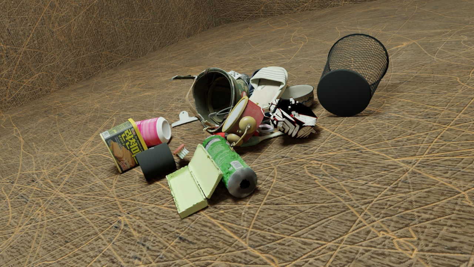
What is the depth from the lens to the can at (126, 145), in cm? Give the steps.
Opposite edges: (115, 126), (135, 166)
Actual size across the line of sight ≈ 13.2 cm
Apparent size = √((135 - 115)² + (166 - 126)²) = 45 px
Focal length ≈ 340 px
Depth = focal length · actual size / apparent size = 340 · 13.2 / 45 = 99.7 cm
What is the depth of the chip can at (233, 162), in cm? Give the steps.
Opposite edges: (213, 135), (249, 195)
Actual size across the line of sight ≈ 16.8 cm
Apparent size = √((249 - 213)² + (195 - 135)²) = 70 px
Depth = focal length · actual size / apparent size = 340 · 16.8 / 70 = 81.6 cm
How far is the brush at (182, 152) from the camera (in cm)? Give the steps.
Opposite edges: (184, 143), (174, 155)
Actual size across the line of sight ≈ 4.3 cm
Apparent size = √((184 - 174)² + (155 - 143)²) = 16 px
Depth = focal length · actual size / apparent size = 340 · 4.3 / 16 = 91.4 cm
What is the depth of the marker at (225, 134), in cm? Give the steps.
Opposite edges: (213, 134), (258, 133)
Actual size across the line of sight ≈ 13.6 cm
Apparent size = √((258 - 213)² + (134 - 133)²) = 45 px
Depth = focal length · actual size / apparent size = 340 · 13.6 / 45 = 102.8 cm
